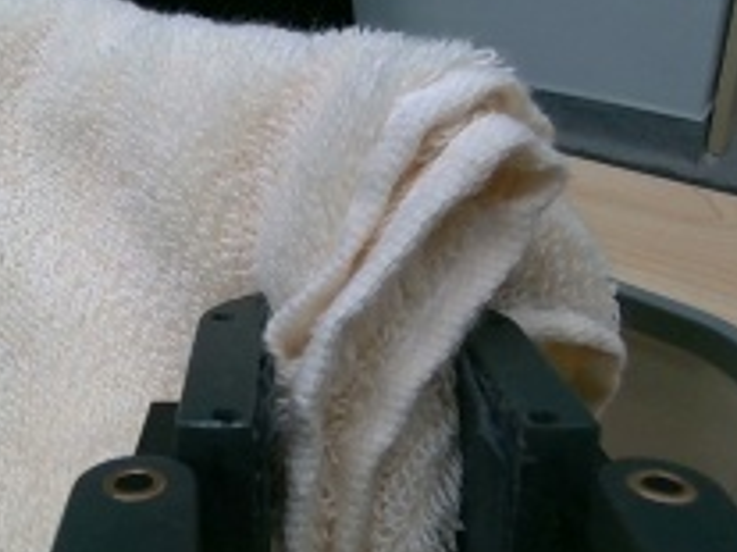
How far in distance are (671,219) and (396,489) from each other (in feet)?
1.057

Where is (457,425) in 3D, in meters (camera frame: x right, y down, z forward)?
(0.010, 0.017, 0.089)

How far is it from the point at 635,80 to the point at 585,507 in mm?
1415

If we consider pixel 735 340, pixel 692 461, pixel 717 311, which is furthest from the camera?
pixel 717 311

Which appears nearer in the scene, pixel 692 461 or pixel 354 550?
pixel 354 550

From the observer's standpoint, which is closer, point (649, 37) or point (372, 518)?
point (372, 518)

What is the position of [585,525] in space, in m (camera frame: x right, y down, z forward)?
(0.020, 0.023, 0.074)

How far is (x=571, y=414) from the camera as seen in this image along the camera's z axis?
75 mm

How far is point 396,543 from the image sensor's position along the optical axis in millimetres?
84

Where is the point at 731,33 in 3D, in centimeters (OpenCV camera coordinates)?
(55.5, -37.2, 127.5)

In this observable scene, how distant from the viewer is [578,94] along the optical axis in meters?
1.436

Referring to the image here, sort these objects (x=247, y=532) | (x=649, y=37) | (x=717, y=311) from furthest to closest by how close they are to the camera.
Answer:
(x=649, y=37), (x=717, y=311), (x=247, y=532)

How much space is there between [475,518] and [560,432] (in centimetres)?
1.7

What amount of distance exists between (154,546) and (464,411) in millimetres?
40

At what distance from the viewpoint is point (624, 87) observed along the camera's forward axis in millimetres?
1394

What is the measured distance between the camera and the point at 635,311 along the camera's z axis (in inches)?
8.39

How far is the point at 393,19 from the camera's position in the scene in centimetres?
147.1

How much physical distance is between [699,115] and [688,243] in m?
1.123

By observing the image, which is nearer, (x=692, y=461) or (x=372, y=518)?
(x=372, y=518)

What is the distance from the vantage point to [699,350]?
0.667 feet

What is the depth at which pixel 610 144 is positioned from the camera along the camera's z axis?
1.465 m

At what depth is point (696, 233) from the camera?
0.365m
